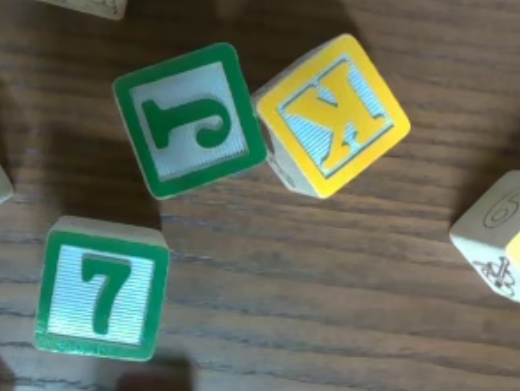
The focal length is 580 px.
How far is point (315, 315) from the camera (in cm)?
18.3
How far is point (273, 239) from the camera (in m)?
0.18
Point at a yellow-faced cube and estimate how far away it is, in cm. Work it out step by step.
Position in the image: (331, 114)
Endpoints: (288, 69), (364, 170)
Size in the image = √((364 − 288)² + (170 − 69)²) = 126 px
Actual size ≈ 3.1 cm
Depth = focal length × actual size / size in the image = 580 × 3.1 / 126 = 14.3 cm
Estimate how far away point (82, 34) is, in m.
0.16
